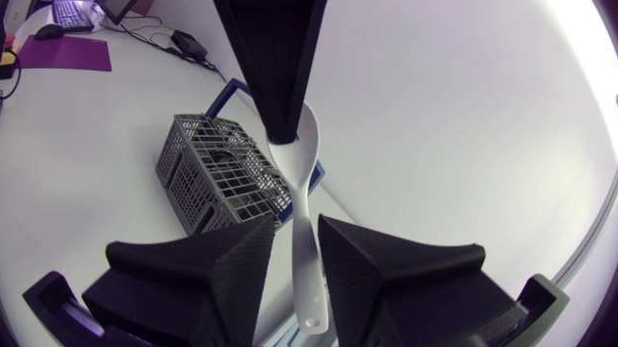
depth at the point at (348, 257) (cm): 6
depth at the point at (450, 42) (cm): 53
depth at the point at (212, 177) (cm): 26
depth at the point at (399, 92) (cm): 64
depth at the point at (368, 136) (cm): 71
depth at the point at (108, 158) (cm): 26
